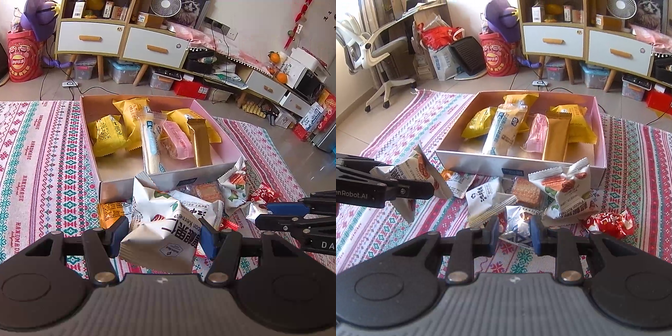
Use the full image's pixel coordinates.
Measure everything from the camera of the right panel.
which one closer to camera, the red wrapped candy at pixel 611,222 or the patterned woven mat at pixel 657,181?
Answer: red wrapped candy
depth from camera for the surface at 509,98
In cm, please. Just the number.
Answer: 35.7
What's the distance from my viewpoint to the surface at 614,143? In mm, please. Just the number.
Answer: 306
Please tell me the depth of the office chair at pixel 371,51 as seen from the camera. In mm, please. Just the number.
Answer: 1039
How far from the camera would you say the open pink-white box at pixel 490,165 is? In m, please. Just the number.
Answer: 0.278
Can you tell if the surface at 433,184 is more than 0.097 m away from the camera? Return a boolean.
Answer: True
